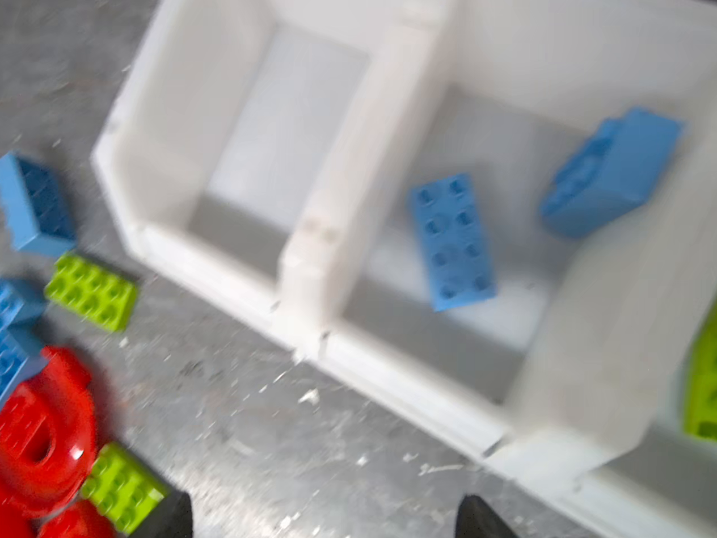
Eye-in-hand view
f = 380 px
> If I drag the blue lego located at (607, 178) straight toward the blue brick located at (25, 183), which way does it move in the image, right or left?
left
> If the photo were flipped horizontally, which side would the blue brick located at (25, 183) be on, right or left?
right
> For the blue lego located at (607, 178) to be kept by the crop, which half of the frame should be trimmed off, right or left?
left
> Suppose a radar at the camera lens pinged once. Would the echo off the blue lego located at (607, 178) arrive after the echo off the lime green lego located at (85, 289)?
no
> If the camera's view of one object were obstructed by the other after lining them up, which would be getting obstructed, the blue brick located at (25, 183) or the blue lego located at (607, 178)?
the blue brick
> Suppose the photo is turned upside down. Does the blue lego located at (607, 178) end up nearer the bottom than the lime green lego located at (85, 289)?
yes
